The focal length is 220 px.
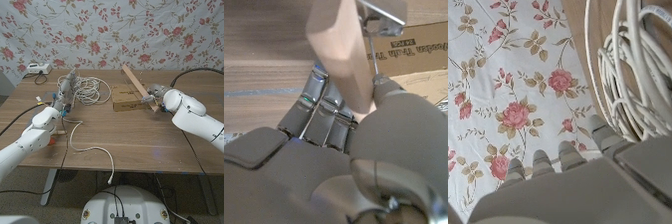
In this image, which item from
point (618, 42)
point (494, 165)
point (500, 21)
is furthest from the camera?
point (500, 21)

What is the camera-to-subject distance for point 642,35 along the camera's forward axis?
217 mm

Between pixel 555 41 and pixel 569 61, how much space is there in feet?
0.176

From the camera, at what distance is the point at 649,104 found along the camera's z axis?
0.796 ft

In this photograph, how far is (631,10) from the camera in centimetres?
13.5

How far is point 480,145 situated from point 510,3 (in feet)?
1.040

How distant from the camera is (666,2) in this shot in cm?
20.9

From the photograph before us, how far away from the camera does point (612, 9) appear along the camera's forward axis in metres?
0.297

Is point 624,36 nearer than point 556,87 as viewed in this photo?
Yes

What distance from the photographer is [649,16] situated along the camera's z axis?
0.233 meters

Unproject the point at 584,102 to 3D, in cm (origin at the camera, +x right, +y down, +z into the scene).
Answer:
(4.6, -1.9, 50.4)

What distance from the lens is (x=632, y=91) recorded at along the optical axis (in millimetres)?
302

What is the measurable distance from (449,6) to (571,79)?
0.347 m

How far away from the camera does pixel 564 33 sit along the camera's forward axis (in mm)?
520

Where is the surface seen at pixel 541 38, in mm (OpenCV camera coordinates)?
(-46, -153, 514)

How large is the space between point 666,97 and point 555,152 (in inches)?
11.58

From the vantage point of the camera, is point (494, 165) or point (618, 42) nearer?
point (618, 42)

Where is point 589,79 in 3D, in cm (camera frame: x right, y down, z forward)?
(5.3, -6.0, 48.2)

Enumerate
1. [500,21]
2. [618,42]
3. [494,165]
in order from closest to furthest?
[618,42]
[494,165]
[500,21]

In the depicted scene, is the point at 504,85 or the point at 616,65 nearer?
the point at 616,65

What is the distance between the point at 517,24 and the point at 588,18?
0.229m

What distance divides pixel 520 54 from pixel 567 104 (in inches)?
5.86

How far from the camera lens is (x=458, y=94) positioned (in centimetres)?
47.9
